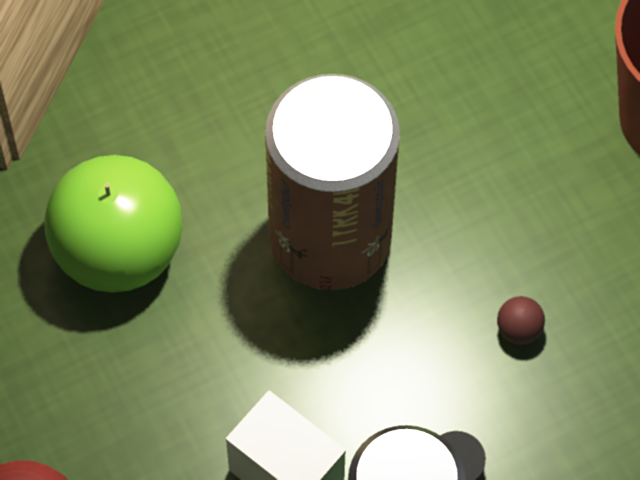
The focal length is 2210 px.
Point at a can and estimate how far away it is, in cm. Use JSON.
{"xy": [331, 180], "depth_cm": 106.8}
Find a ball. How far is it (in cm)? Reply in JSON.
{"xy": [521, 320], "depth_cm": 114.3}
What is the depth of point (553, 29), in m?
1.249
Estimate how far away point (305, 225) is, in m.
1.109
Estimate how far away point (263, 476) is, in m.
1.096
